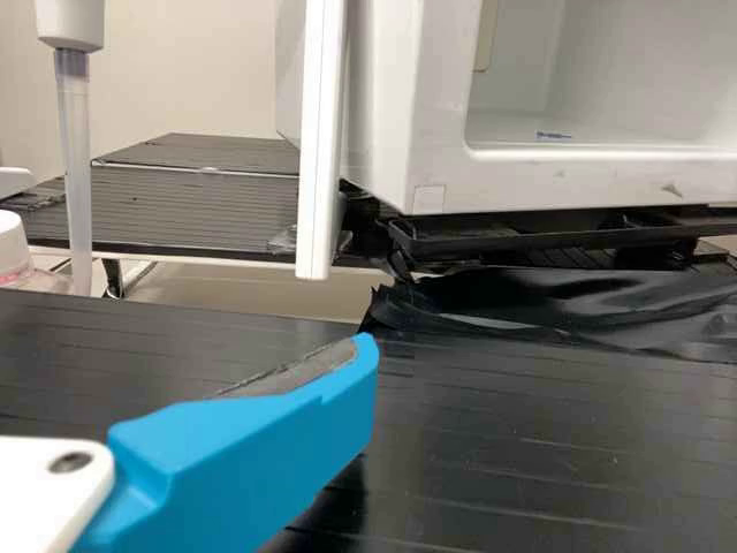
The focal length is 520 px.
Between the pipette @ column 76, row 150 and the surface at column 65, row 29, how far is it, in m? Roughly 0.064 meters
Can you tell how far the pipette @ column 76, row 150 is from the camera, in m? Roughly 0.300 meters
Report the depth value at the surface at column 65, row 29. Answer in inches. Roughly 10.8 inches
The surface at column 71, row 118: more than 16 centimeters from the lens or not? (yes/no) Yes
